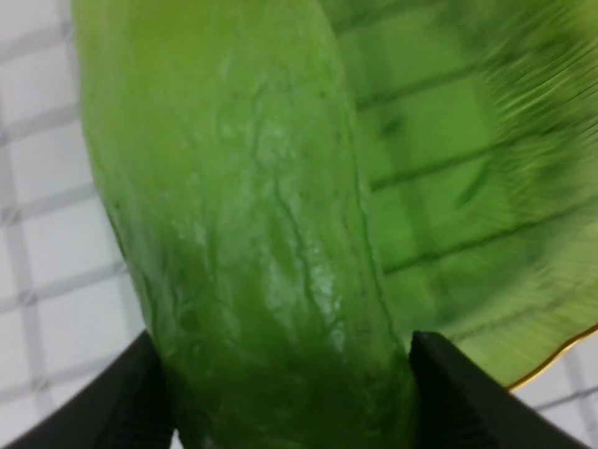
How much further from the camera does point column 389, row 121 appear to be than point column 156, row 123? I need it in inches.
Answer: 7.6 in
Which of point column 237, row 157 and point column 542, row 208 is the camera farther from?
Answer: point column 542, row 208
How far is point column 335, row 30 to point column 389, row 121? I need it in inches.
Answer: 2.1 in
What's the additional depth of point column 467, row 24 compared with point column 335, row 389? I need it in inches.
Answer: 7.7 in
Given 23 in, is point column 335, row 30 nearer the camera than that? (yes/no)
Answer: yes
